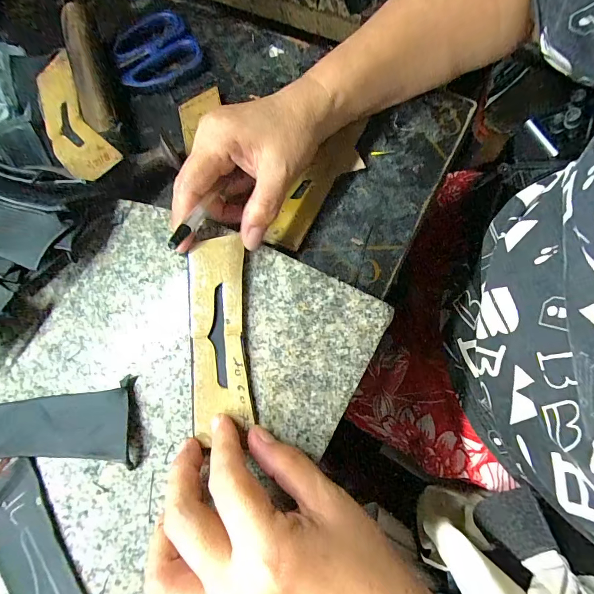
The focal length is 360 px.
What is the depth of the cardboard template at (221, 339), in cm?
22.7
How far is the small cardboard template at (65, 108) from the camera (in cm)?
28.5
